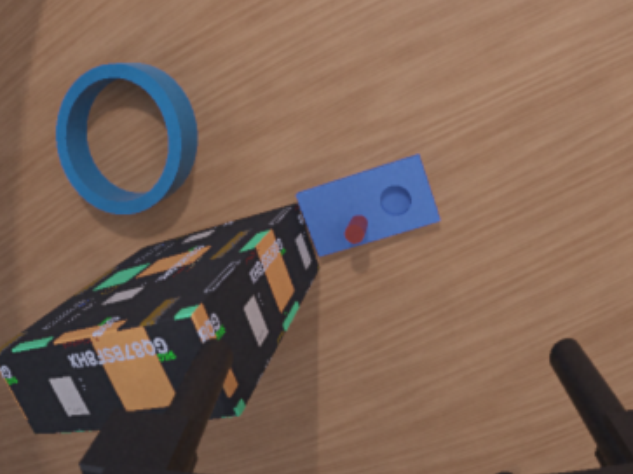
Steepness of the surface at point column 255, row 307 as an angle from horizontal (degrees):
90
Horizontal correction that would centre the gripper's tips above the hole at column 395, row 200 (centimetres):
1.6
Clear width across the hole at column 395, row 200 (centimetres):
1.8
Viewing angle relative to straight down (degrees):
21
